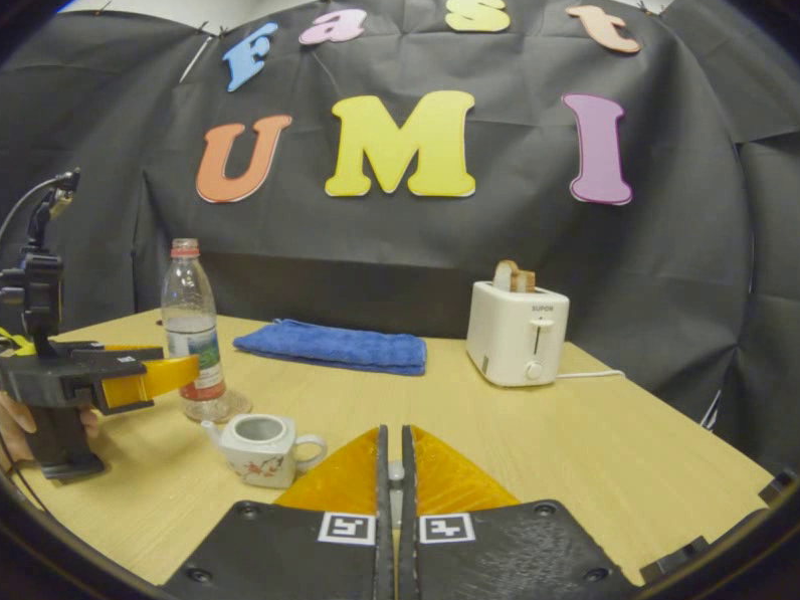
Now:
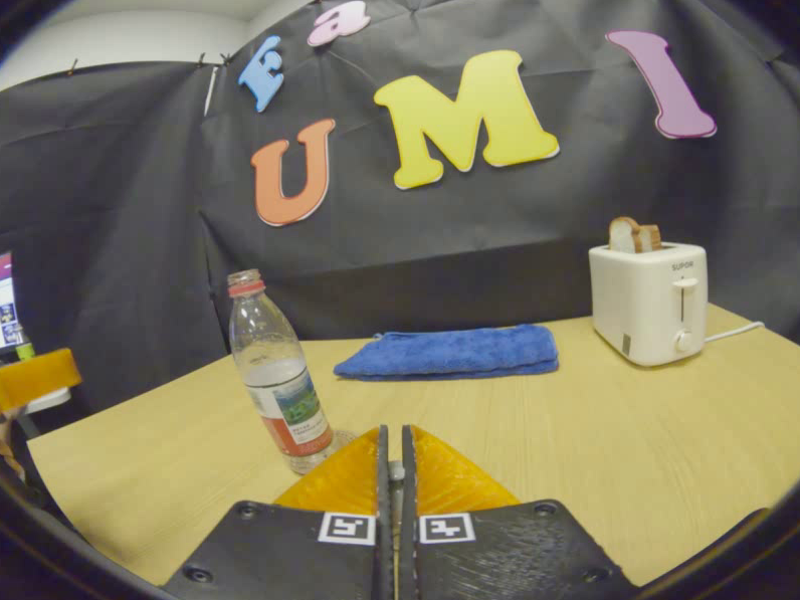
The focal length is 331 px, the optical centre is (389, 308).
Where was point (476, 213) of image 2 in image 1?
[386, 230]
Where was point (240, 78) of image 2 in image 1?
[226, 55]
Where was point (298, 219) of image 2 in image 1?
[231, 200]
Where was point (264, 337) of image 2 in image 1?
[189, 296]
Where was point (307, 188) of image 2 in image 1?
[247, 174]
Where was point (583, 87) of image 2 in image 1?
[518, 140]
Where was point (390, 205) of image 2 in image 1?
[315, 207]
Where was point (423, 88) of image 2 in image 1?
[377, 110]
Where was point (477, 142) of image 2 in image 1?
[407, 169]
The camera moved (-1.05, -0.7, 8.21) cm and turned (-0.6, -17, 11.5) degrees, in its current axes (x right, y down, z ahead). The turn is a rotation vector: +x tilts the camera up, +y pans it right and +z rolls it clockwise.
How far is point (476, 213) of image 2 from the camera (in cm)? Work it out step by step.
Match in image 1: (386, 230)
Lens distortion: too large to triangulate
Estimated depth ≈ 66.9 cm
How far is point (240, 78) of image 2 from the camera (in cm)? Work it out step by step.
Match in image 1: (226, 55)
Lens distortion: too large to triangulate
Estimated depth ≈ 83.6 cm
